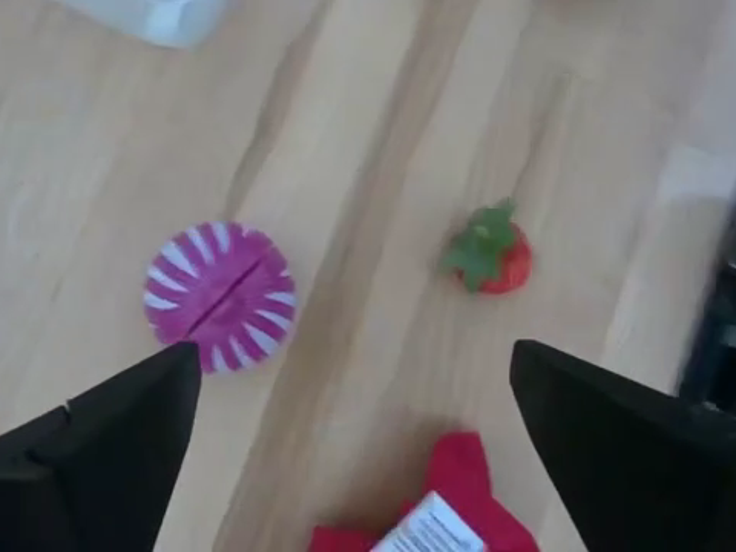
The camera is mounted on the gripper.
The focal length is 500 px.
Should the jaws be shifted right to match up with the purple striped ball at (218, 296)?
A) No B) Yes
A)

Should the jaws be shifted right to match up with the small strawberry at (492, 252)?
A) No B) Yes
B)

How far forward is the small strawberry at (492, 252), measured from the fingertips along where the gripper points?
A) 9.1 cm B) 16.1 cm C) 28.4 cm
A)

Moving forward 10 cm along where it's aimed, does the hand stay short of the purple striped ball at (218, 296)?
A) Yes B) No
B)

